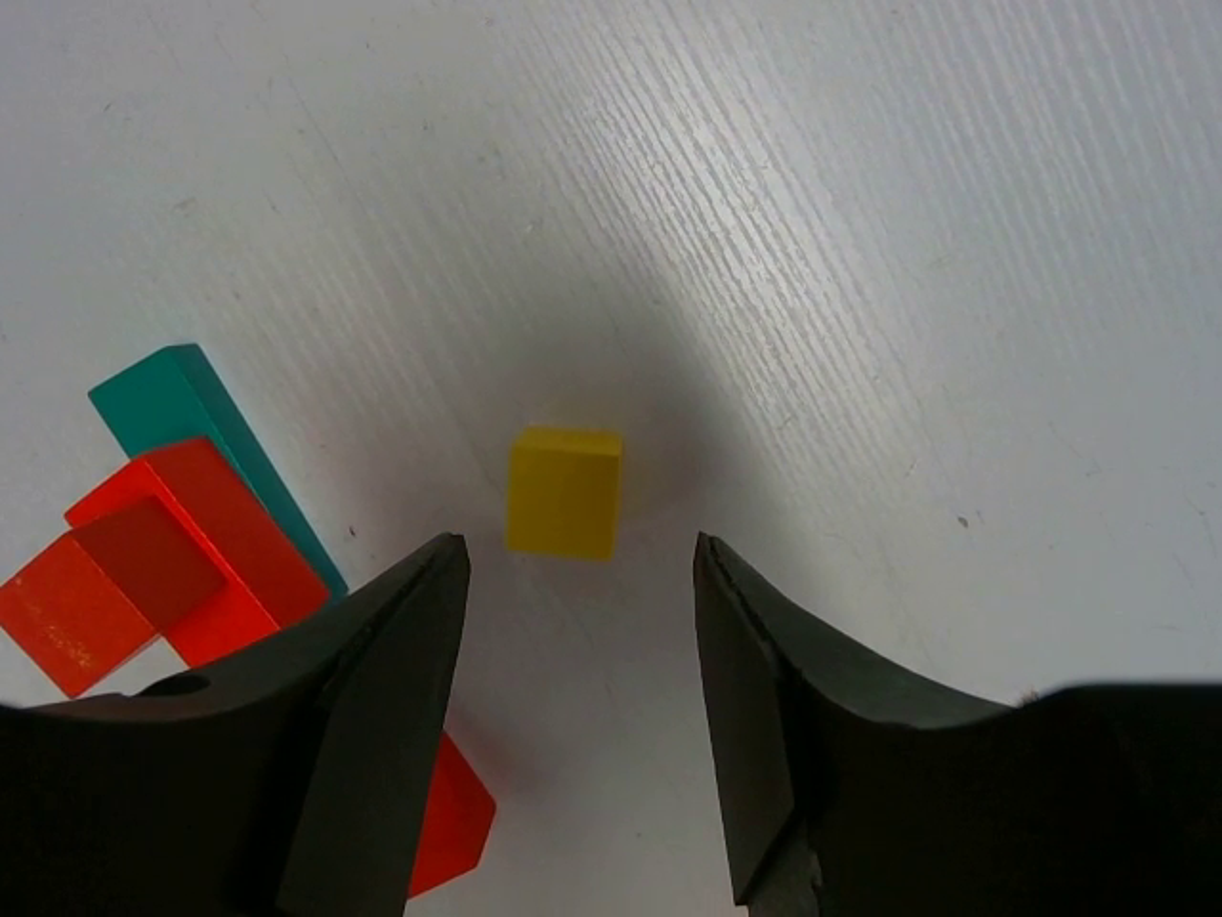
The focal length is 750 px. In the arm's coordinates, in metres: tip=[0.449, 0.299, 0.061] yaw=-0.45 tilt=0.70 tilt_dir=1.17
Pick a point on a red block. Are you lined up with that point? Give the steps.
Red block: at (273, 587)
Going straight down, the gripper lands at: (587, 526)
Error right in the picture ~ -0.072 m
Error up in the picture ~ -0.015 m
Picture right, in the arm's axes = (cos(yaw), sin(yaw)) = (cos(-0.45), sin(-0.45)) = (0.900, -0.435)
Picture up, in the arm's axes = (-sin(yaw), cos(yaw)) = (0.435, 0.900)
Move = error right * picture right + error up * picture up = -0.072 * (0.900, -0.435) + (-0.015) * (0.435, 0.900) = (-0.071, 0.018) m
Target = tip + move = (0.449, 0.299) + (-0.071, 0.018) = (0.378, 0.317) m
Distance to move = sqrt((-0.071)**2 + 0.018**2) = 0.073 m
Lined up (within 0.02 m)? 0.073 >= 0.02, so no
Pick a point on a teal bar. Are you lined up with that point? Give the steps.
Teal bar: at (172, 400)
Going straight down, the gripper lands at: (587, 526)
Error right in the picture ~ -0.103 m
Error up in the picture ~ 0.027 m
Picture right, in the arm's axes = (cos(yaw), sin(yaw)) = (cos(-0.45), sin(-0.45)) = (0.900, -0.435)
Picture up, in the arm's axes = (-sin(yaw), cos(yaw)) = (0.435, 0.900)
Move = error right * picture right + error up * picture up = -0.103 * (0.900, -0.435) + 0.027 * (0.435, 0.900) = (-0.081, 0.069) m
Target = tip + move = (0.449, 0.299) + (-0.081, 0.069) = (0.368, 0.368) m
Distance to move = sqrt((-0.081)**2 + 0.069**2) = 0.106 m
Lined up (within 0.02 m)? 0.106 >= 0.02, so no
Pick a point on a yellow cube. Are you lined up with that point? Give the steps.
Yellow cube: at (562, 469)
Going straight down, the gripper lands at: (587, 526)
Error right in the picture ~ -0.005 m
Error up in the picture ~ 0.013 m
Picture right, in the arm's axes = (cos(yaw), sin(yaw)) = (cos(-0.45), sin(-0.45)) = (0.900, -0.435)
Picture up, in the arm's axes = (-sin(yaw), cos(yaw)) = (0.435, 0.900)
Move = error right * picture right + error up * picture up = -0.005 * (0.900, -0.435) + 0.013 * (0.435, 0.900) = (0.001, 0.014) m
Target = tip + move = (0.449, 0.299) + (0.001, 0.014) = (0.450, 0.313) m
Distance to move = sqrt(0.001**2 + 0.014**2) = 0.014 m
Lined up (within 0.02 m)? 0.014 < 0.02, so yes
